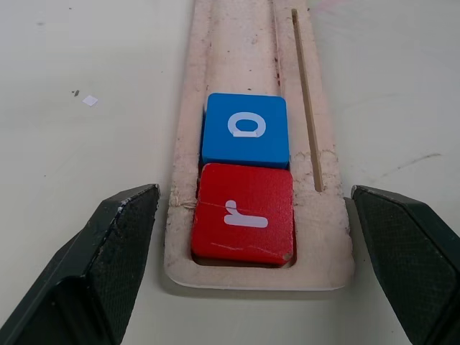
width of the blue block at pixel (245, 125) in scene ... 3.0 centimetres.
